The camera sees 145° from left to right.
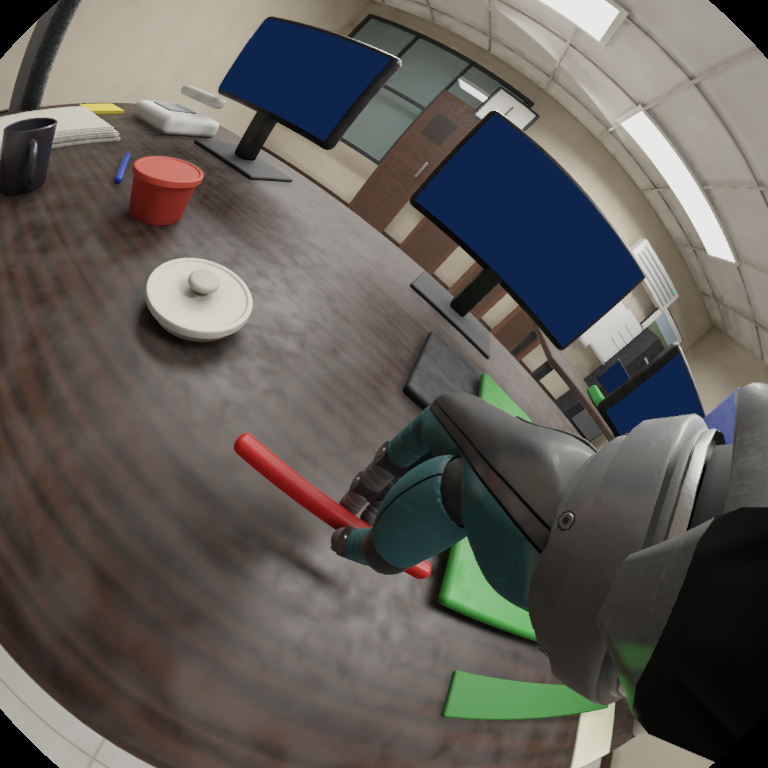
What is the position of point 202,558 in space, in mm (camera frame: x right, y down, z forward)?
(-115, 111, 146)

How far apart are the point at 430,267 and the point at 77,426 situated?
11.703 ft

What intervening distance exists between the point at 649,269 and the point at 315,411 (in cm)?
405.7

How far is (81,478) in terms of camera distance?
11.7 centimetres

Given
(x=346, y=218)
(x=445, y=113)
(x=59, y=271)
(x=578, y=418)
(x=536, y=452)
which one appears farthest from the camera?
(x=578, y=418)

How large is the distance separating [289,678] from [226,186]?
0.712 metres

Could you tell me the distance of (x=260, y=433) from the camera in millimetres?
233

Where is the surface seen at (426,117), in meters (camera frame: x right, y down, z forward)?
(0.467, -2.927, 2.400)

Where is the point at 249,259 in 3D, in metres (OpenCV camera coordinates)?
(-0.183, -0.170, 0.362)

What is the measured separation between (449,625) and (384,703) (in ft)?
0.330

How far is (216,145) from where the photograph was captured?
0.539 meters

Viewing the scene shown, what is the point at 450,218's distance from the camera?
612 mm

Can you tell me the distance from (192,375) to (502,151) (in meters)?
0.711

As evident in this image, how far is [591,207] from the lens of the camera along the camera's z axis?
1.601 ft

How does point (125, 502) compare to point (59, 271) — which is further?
point (59, 271)

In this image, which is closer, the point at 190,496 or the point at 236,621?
the point at 236,621

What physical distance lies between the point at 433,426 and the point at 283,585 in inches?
6.21

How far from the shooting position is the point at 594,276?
0.565m

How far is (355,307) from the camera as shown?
45.6 cm

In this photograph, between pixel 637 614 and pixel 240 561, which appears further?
pixel 240 561

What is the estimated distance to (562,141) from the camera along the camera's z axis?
2.235 meters

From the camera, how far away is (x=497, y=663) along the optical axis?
0.677ft

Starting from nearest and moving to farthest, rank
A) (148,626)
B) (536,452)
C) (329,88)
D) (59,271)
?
(536,452) < (148,626) < (59,271) < (329,88)
